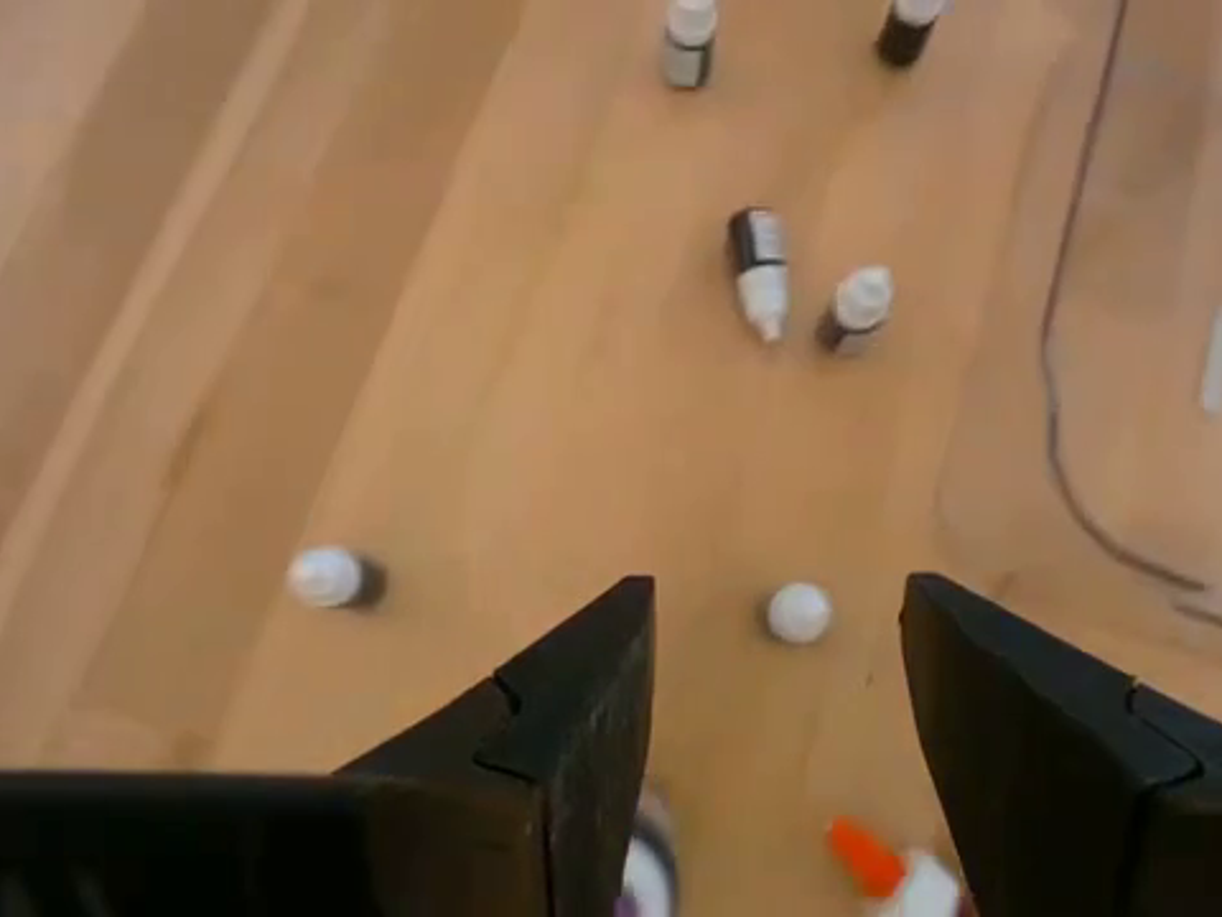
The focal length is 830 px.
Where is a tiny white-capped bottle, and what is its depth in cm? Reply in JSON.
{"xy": [757, 245], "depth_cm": 29.7}
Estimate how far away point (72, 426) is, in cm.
28.4
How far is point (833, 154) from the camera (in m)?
0.328
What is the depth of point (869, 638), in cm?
28.5
